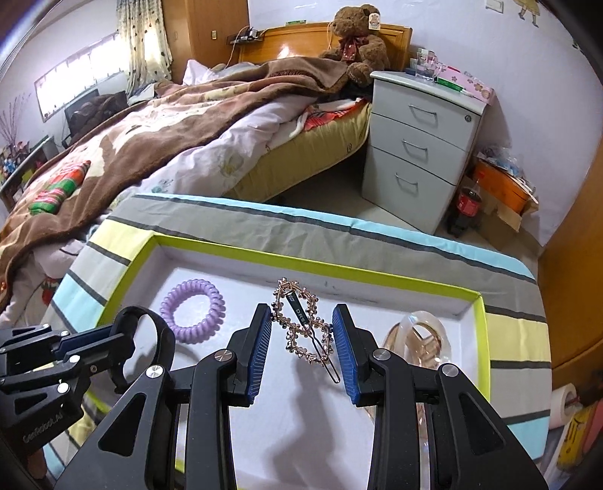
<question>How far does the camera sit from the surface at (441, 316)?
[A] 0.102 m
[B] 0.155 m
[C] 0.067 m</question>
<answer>[B] 0.155 m</answer>
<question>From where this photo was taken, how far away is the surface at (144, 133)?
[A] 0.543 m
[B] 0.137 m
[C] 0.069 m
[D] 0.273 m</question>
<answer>[A] 0.543 m</answer>
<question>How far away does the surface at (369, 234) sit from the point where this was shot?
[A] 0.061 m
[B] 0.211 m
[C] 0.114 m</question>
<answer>[B] 0.211 m</answer>
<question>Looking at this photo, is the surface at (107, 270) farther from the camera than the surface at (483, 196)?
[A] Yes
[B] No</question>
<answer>[B] No</answer>
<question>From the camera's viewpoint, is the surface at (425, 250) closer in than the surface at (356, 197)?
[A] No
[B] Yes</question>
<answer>[B] Yes</answer>
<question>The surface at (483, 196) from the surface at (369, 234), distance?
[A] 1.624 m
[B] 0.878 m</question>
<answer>[B] 0.878 m</answer>
